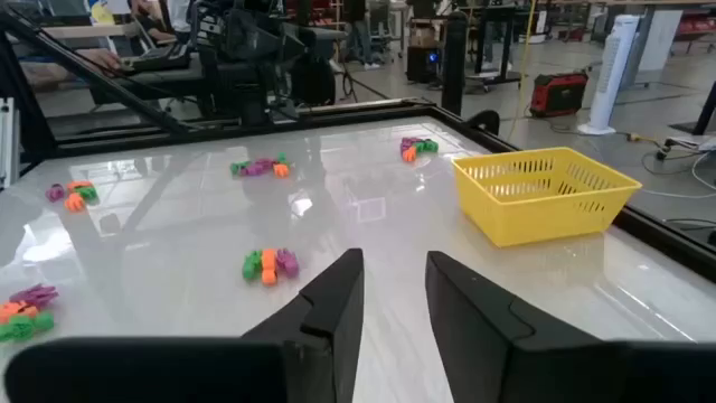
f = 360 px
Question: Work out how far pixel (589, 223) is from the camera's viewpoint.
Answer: About 38.2 cm

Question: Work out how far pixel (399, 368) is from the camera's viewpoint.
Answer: About 24.0 cm

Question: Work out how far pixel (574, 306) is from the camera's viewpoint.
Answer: About 28.7 cm

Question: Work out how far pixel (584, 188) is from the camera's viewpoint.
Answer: About 41.6 cm

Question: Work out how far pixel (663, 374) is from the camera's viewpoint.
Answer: About 3.5 cm

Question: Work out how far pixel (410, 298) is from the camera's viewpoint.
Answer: About 30.1 cm

